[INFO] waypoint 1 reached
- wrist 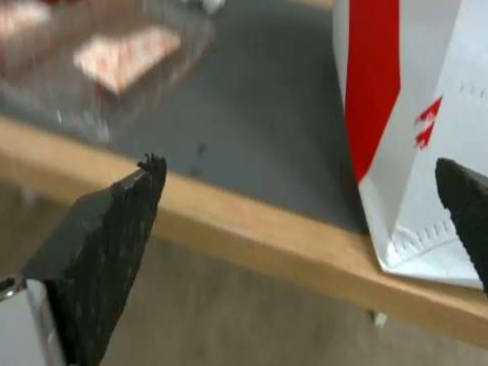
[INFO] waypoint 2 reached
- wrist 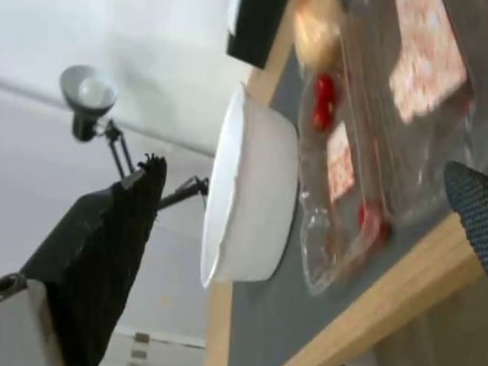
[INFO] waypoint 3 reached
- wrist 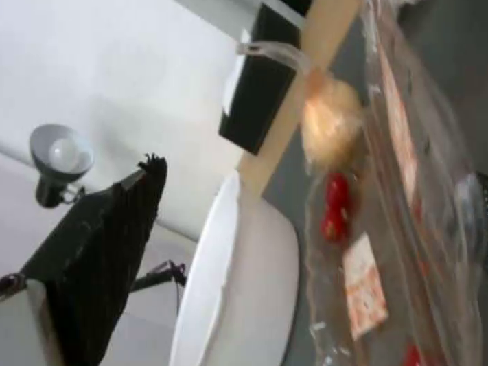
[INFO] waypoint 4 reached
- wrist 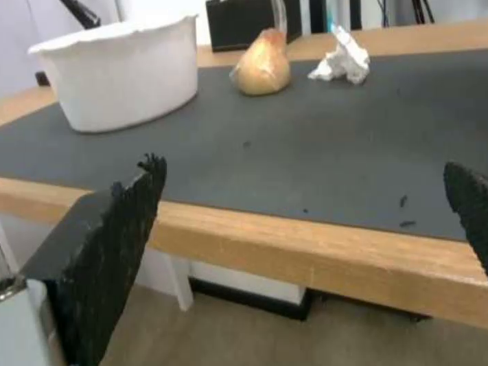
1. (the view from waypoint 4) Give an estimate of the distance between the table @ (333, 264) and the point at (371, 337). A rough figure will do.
The straight-line distance between the table @ (333, 264) and the point at (371, 337) is 99 centimeters.
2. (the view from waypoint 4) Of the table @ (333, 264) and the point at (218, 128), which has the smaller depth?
Between the table @ (333, 264) and the point at (218, 128), the lens is nearest to the table @ (333, 264).
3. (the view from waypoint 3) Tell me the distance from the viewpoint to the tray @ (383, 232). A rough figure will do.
From where the picture was taken, the tray @ (383, 232) is about 26 centimeters away.
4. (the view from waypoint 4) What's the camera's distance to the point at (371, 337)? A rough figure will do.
The point at (371, 337) sits 107 centimeters from the camera.
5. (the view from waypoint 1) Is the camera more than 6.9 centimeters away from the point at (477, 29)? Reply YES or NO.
YES
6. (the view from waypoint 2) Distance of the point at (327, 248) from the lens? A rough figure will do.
From where the picture was taken, the point at (327, 248) is about 34 centimeters away.
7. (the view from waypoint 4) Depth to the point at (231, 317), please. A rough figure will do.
The point at (231, 317) is at a depth of 124 centimeters.
